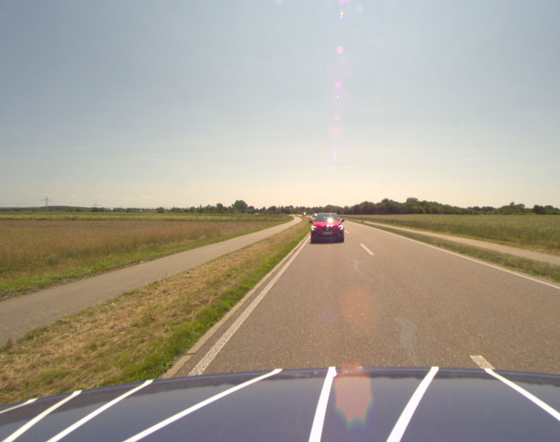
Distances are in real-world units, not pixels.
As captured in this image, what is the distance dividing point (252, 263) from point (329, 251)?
4204 mm

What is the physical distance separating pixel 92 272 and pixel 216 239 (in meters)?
11.9

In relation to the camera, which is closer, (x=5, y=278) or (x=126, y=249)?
(x=5, y=278)

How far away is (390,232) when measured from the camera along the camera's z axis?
22870 mm

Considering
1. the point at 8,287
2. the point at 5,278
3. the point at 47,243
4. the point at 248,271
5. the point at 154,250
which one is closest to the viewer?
the point at 248,271

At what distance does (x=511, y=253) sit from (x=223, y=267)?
540 inches

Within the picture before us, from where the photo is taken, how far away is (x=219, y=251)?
17.5 m

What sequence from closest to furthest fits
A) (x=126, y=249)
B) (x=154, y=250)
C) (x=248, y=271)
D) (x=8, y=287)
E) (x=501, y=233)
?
(x=248, y=271) → (x=8, y=287) → (x=126, y=249) → (x=154, y=250) → (x=501, y=233)

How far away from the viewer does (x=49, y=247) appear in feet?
42.8

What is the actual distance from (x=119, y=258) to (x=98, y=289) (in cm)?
513

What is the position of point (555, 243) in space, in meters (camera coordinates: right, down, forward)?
(15.63, 1.27, 14.85)

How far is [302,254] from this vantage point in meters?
12.7

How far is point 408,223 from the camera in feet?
134

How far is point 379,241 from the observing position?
16025mm

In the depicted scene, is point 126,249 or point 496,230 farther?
point 496,230

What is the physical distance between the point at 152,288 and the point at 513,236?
2126 cm

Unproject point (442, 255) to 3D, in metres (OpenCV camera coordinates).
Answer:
(5.95, 1.28, 10.26)

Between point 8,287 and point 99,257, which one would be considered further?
point 99,257

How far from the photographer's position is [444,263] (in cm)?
879

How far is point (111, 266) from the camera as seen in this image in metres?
12.9

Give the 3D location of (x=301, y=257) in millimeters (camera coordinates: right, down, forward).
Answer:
(955, 1391, 11840)

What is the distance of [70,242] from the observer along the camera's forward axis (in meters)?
13.5

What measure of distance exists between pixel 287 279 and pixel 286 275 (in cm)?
51
